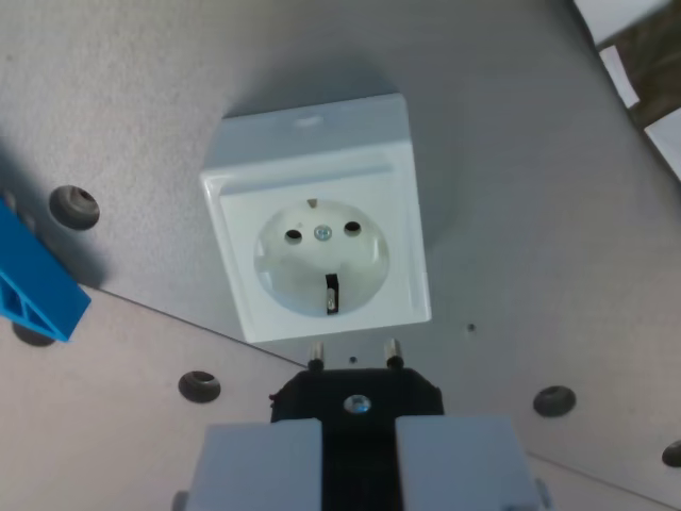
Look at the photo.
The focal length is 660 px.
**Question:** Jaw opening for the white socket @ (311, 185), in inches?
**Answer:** About 2.3 inches

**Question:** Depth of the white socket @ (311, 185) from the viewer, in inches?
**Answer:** About 7.1 inches

